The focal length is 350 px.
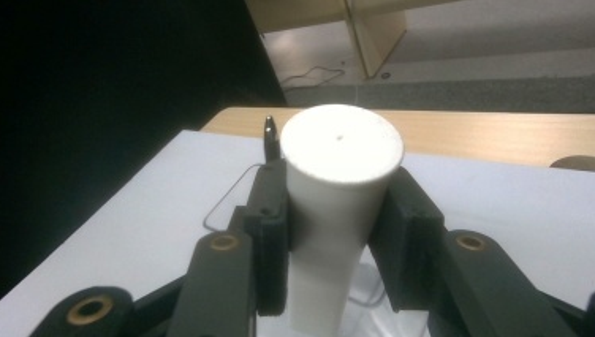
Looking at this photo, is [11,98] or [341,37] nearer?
[11,98]

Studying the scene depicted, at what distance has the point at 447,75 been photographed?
1.640 meters

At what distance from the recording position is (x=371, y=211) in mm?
82

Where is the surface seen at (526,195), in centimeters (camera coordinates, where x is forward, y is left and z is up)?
(27.3, -18.3, -2.2)

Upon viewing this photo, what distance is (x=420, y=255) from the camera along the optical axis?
7.4cm

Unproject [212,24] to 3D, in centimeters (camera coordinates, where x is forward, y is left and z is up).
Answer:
(122.6, 30.5, 51.8)

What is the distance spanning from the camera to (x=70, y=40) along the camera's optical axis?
95.9cm

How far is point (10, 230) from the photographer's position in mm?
878

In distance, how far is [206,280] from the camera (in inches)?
2.30

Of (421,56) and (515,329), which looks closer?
(515,329)

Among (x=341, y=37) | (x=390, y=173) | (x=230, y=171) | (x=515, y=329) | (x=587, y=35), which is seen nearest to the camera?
(x=515, y=329)

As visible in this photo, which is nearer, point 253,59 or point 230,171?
point 230,171

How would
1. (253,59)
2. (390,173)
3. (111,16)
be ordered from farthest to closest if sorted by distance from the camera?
1. (253,59)
2. (111,16)
3. (390,173)

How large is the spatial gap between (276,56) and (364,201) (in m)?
2.692

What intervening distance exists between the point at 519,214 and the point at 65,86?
111.5 cm

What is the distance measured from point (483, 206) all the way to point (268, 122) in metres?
0.190

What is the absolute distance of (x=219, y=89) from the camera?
1313mm

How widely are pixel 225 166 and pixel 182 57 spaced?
88.4 cm

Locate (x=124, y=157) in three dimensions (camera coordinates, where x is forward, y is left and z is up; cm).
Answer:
(109.9, 55.5, 3.6)

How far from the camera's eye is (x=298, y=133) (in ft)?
0.266

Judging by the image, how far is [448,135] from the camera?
38.7 cm

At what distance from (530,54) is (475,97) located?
36.6 cm

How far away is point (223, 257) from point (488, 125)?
388 millimetres
